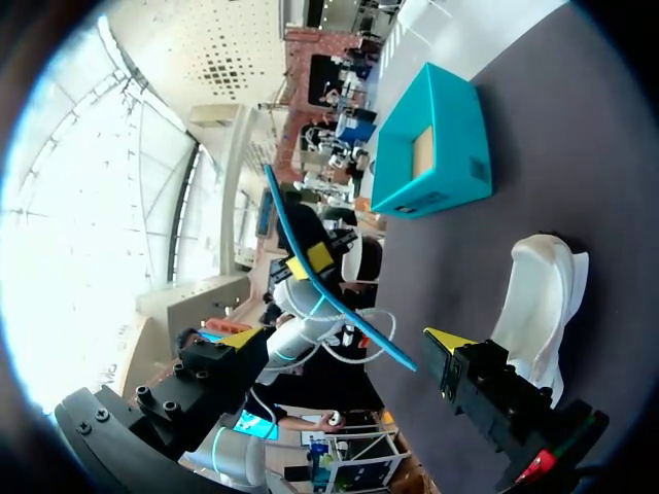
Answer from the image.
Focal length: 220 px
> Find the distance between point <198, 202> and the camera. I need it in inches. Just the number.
240.0
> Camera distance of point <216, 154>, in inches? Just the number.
239.4
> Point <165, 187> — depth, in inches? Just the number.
189.8
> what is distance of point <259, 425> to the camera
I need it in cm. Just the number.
140.1
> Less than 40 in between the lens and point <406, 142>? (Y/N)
Y
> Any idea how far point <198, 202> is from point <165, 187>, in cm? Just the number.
142.4
